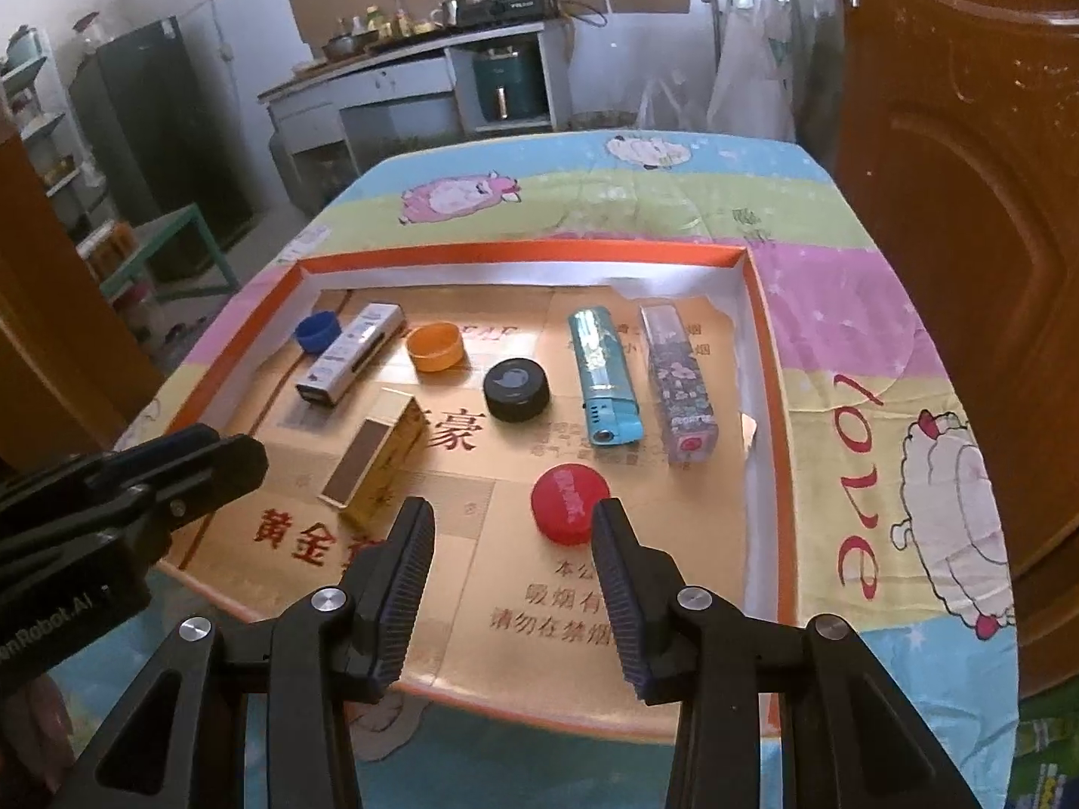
<question>If the red cap located at (564,497)'s image x-coordinate (increasing rightward) were mistakenly reported using the blue bottle cap located at (317,330)'s, would the value be too small or too large? Format: JSON</question>
<answer>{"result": "too small"}</answer>
<question>To keep a tool well away from the red cap located at (564,497), on which side of the blue bottle cap located at (317,330) should it wait, left or right in the image? Format: JSON</question>
<answer>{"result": "left"}</answer>
<question>Applying a synthetic depth-of-field filter focused right near the lens, which would lose less detail, the blue bottle cap located at (317,330) or the red cap located at (564,497)? Format: JSON</question>
<answer>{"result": "the red cap"}</answer>
